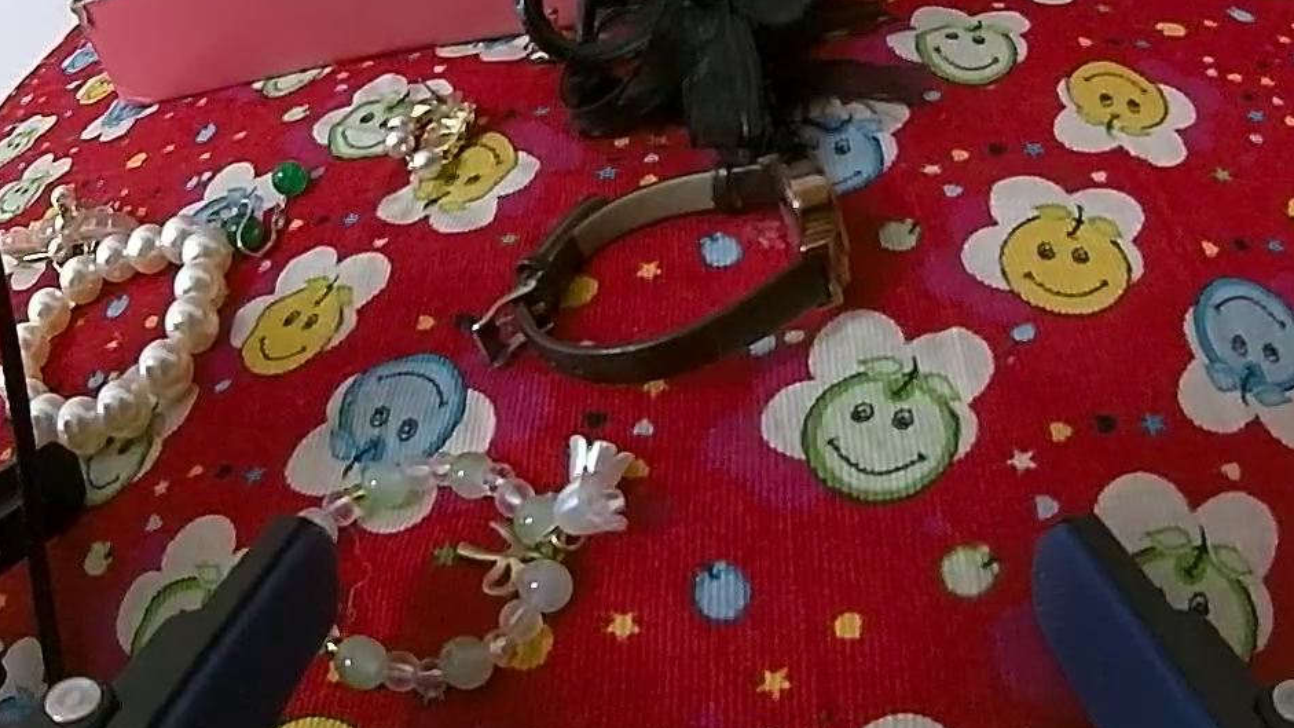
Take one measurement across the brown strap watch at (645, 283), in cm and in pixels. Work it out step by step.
Physical size ≈ 7.2 cm
Edges: (474, 326), (845, 234)
Apparent size = √((845 − 474)² + (326 − 234)²) = 382 px
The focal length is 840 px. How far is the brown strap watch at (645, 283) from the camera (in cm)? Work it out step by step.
Distance = focal length × physical size ÷ apparent size = 840 × 7.2 ÷ 382 = 15.8 cm
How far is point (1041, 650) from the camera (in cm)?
10.4
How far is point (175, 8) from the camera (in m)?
0.236
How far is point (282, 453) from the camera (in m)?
0.150
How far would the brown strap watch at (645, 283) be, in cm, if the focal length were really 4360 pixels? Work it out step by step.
Distance = focal length × physical size ÷ apparent size = 4360 × 7.2 ÷ 382 = 82.2 cm
